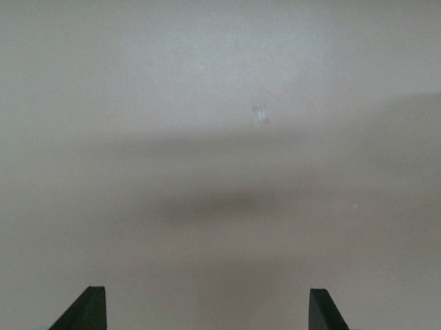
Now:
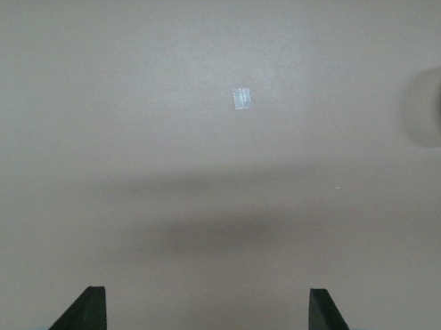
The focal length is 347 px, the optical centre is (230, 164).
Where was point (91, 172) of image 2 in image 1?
[102, 184]
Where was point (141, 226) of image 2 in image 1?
[153, 238]
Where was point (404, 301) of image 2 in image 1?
[414, 315]
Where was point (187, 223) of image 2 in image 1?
[200, 237]
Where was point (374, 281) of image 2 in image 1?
[385, 295]
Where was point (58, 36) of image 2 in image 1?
[67, 43]
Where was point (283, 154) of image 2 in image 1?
[300, 169]
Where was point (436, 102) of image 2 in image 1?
out of view
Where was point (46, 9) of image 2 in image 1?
[54, 14]
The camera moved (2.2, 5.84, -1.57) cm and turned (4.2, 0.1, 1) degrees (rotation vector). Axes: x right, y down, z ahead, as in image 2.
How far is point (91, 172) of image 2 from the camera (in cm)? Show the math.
Same point in image 1: (102, 184)
Lens distortion: small
Corrected for the turn = (102, 184) rotated by (-4.2, -0.1, -1) degrees = (101, 212)
Shift in y = 212 - 172 = 40 px
Pixels from centre = 212 - 164 = 48 px
Depth = (focal length * move down - pixels from centre * move ahead) / shift = (347 * 5.84 - 48 * (-1.57)) / 40 = (2026.48 - (-75.36)) / 40 = 2101.84 / 40 = 52.5 cm
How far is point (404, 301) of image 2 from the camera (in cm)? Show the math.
Same point in image 1: (414, 315)
Lens distortion: small
Corrected for the turn = (414, 315) rotated by (-4.2, -0.1, -1) degrees = (423, 343)
Shift in y = 343 - 301 = 42 px
Pixels from centre = 343 - 164 = 179 px
Depth = (focal length * move down - pixels from centre * move ahead) / shift = (347 * 5.84 - 179 * (-1.57)) / 42 = (2026.48 - (-281.03)) / 42 = 2307.51 / 42 = 54.9 cm
